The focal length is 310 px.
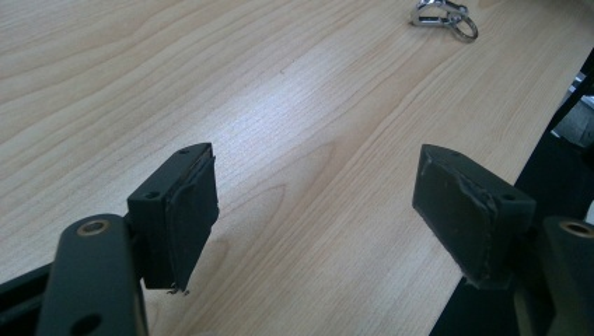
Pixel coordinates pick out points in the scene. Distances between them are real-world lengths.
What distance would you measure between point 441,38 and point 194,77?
0.623 ft

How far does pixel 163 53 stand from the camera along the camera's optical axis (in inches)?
6.68

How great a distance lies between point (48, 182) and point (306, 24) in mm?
171

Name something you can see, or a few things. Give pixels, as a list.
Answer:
- keyring [443, 16]

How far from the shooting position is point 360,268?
0.495 feet

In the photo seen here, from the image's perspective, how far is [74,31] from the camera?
16.2cm

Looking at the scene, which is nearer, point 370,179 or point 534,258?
point 534,258

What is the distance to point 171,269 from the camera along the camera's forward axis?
0.074 m

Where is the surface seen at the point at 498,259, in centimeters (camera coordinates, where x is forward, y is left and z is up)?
(7.4, -4.9, -2.2)

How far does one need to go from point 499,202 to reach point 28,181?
0.173 meters

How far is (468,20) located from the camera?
249 mm

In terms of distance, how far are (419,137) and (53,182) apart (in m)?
0.195

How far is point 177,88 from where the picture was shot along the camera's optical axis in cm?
16.3

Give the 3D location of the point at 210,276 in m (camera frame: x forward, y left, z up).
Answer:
(0.133, 0.038, -0.047)

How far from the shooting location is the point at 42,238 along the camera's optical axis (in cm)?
12.3

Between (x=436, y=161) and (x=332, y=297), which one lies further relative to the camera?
(x=332, y=297)

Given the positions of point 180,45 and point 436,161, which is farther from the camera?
point 180,45

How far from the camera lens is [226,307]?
0.130 metres
